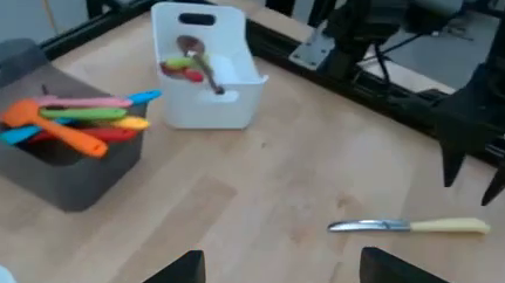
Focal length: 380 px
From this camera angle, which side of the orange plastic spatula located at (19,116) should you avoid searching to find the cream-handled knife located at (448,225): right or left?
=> Left.
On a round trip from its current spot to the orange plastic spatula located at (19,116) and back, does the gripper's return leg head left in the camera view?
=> No.
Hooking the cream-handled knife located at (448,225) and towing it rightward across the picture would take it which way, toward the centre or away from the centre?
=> Away from the centre.
